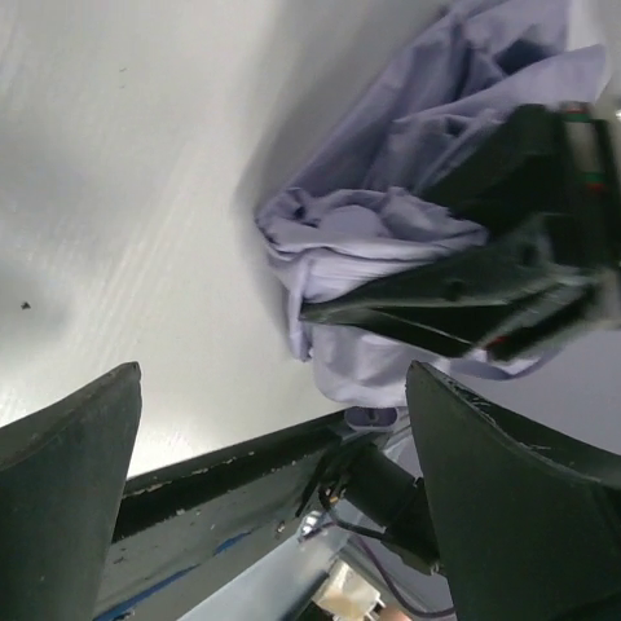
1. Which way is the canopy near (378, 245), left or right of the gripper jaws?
Right.
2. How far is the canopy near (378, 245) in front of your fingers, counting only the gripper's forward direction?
0.057 m.
